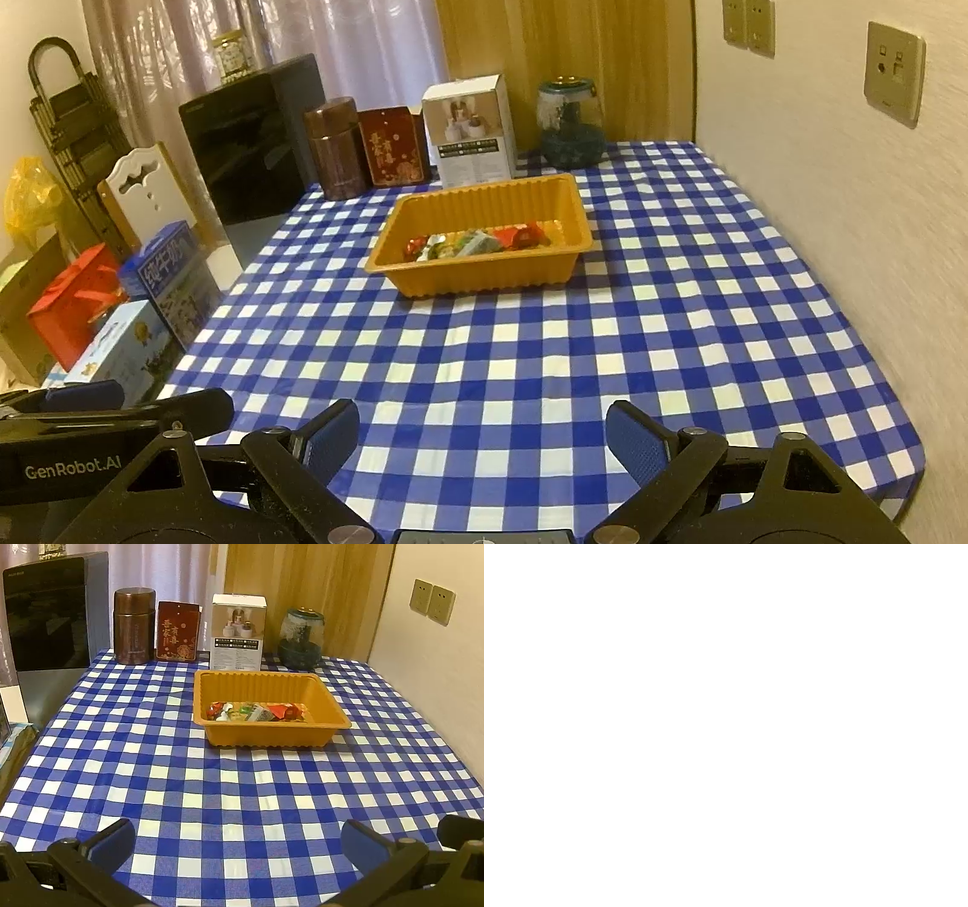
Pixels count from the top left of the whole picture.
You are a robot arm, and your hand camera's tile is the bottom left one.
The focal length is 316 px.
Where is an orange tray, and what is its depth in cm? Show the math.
Location: (328, 699)
Opposite edges: (193, 708), (343, 710)
Apparent size = sqrt((343 - 193)^2 + (710 - 708)^2) = 150 px
Physical size: about 27.8 cm
Distance = focal length * physical size / apparent size = 316 * 27.8 / 150 = 58.6 cm
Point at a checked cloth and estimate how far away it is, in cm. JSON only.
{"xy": [247, 782], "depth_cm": 49.6}
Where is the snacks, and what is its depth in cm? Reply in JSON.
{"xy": [256, 711], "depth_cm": 62.2}
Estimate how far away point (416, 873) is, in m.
0.075
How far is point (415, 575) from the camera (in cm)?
70.1
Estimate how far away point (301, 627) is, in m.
0.798
